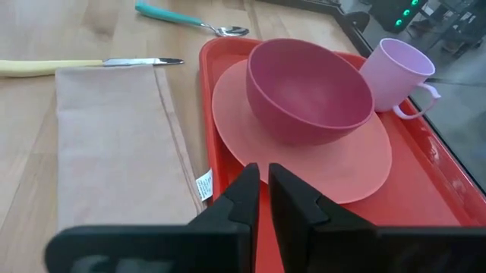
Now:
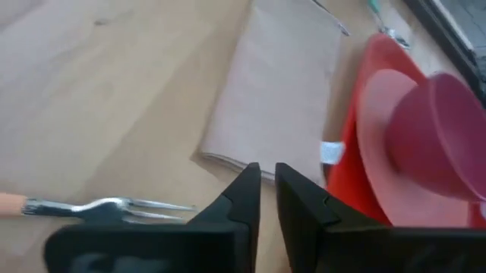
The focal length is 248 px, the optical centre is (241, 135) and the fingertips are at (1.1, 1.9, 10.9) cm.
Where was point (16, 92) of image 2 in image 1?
out of view
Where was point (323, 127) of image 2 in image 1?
[190, 165]
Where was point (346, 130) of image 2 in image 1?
[212, 144]
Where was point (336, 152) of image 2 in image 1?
[211, 179]
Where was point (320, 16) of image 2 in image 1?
[131, 72]
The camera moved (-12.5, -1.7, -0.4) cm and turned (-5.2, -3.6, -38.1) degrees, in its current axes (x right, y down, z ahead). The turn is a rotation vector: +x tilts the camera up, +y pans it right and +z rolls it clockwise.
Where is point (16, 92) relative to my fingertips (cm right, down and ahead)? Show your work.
Same point in image 1: out of view, so can't triangulate
Depth by eye ≈ 14.4 cm
Right of the camera ≈ -13.3 cm
Down from the camera ≈ -2.6 cm
Offset = (right, down, depth) - fingertips = (-13.3, -2.6, 14.4) - (1.1, 1.9, 10.9) = (-14.4, -4.5, 3.5) cm
If I closed now, would that point be between the fingertips? no
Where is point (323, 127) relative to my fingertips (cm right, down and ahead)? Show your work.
Same point in image 1: (190, 165)
Lens distortion: small
Corrected for the turn = (190, 165) rotated by (5.2, 3.6, 38.1) degrees = (205, 111)
Shift in x = 205 - 323 = -118 px
Pixels from centre = 205 - 241 = -36 px
Depth = (focal length * move right - pixels from centre * move ahead) / shift = (248 * (-12.5) - (-36) * (-0.4)) / (-118) = (-3100 - 14.4) / (-118) = -3114.4 / (-118) = 26.4 cm
Right of the camera = (x - centre x) * depth / focal length = (323 - 241) * 26.4 / 248 = 8.7 cm
Down from the camera = (y - centre y) * depth / focal length = (127 - 135) * 26.4 / 248 = -0.9 cm
Offset = (right, down, depth) - fingertips = (8.7, -0.9, 26.4) - (1.1, 1.9, 10.9) = (7.6, -2.8, 15.5) cm
If I closed now, would that point be between the fingertips? no
